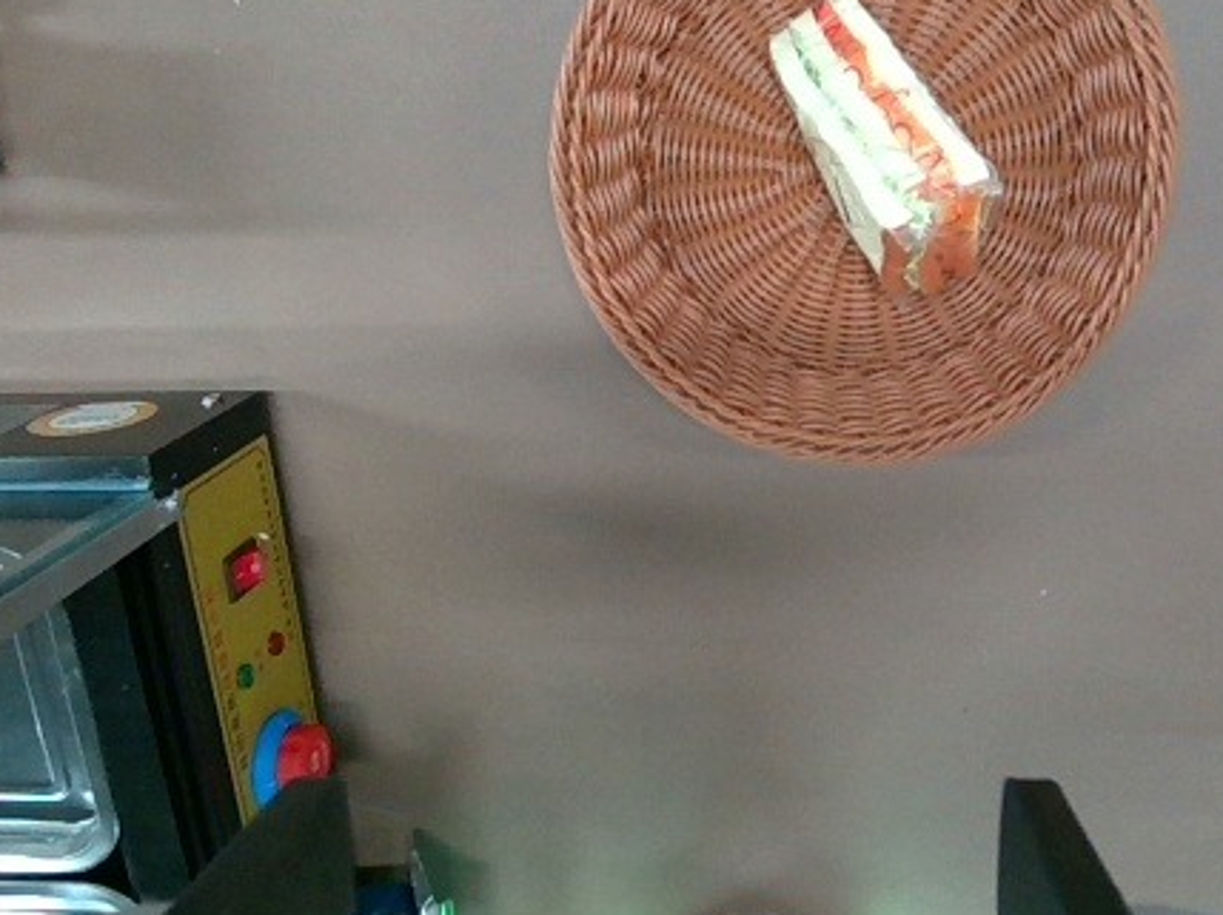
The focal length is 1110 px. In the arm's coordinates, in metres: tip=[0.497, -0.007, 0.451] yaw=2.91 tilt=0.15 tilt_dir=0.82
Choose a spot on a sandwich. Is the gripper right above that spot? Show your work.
Sandwich: at (876, 143)
Going straight down, the gripper lands at: (798, 300)
Gap right in the picture: about 0.036 m
Gap up in the picture: about 0.082 m
Picture right, in the arm's axes = (cos(yaw), sin(yaw)) = (cos(2.91), sin(2.91)) = (-0.973, 0.230)
Picture up, in the arm's axes = (-sin(yaw), cos(yaw)) = (-0.230, -0.973)
Move = gap right * picture right + gap up * picture up = 0.036 * (-0.973, 0.230) + 0.082 * (-0.230, -0.973) = (-0.054, -0.072) m
Target = tip + move = (0.497, -0.007) + (-0.054, -0.072) = (0.443, -0.079) m
Distance to move = sqrt((-0.054)^2 + (-0.072)^2) = 0.090 m
Lined up (within 0.02 m)? 0.090 >= 0.02, so no
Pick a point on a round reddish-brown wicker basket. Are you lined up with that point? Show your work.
Round reddish-brown wicker basket: at (702, 232)
Going straight down, the gripper lands at: (798, 300)
Gap right in the picture: about -0.049 m
Gap up in the picture: about 0.036 m
Picture right, in the arm's axes = (cos(yaw), sin(yaw)) = (cos(2.91), sin(2.91)) = (-0.973, 0.230)
Picture up, in the arm's axes = (-sin(yaw), cos(yaw)) = (-0.230, -0.973)
Move = gap right * picture right + gap up * picture up = -0.049 * (-0.973, 0.230) + 0.036 * (-0.230, -0.973) = (0.039, -0.046) m
Target = tip + move = (0.497, -0.007) + (0.039, -0.046) = (0.536, -0.053) m
Distance to move = sqrt(0.039^2 + (-0.046)^2) = 0.060 m
Lined up (within 0.02 m)? 0.060 >= 0.02, so no
